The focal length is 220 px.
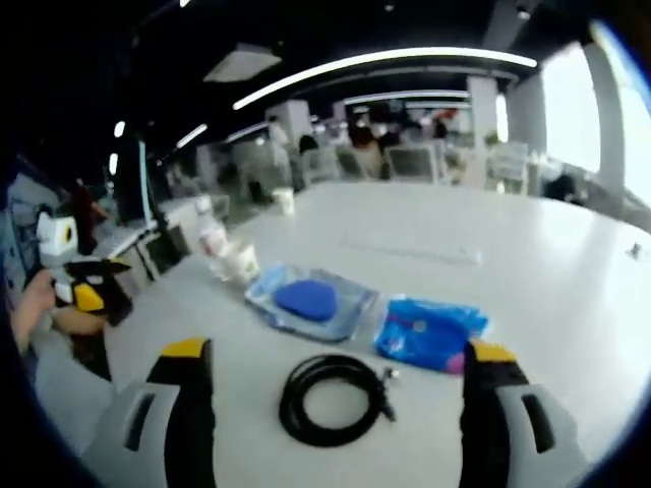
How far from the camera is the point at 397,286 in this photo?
0.34 m

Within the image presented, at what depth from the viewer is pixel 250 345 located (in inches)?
10.52

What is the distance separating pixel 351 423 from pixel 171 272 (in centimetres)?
59.8

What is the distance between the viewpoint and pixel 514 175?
1993 mm

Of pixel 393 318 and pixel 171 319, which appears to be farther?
pixel 171 319

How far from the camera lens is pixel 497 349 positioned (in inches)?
3.04

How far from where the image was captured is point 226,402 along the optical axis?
18.6cm

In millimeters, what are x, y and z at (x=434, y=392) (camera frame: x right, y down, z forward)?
(106, 154, 172)

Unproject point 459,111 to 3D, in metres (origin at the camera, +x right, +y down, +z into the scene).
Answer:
(2.870, -3.146, 3.637)

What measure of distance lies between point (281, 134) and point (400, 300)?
3.38 metres

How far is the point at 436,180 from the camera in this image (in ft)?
5.45

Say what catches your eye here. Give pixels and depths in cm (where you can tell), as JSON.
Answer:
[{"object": "cable", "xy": [337, 400]}, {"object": "pouch", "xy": [309, 300], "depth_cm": 32.3}, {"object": "bottle", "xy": [212, 240], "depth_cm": 37.7}, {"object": "packet", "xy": [429, 331], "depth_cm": 22.7}]

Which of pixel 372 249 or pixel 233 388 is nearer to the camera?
pixel 233 388

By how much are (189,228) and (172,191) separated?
302.6 centimetres

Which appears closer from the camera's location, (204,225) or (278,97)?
(204,225)

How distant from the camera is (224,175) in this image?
4.25m

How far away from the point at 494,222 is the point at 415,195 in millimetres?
322

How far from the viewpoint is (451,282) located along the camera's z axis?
320 millimetres
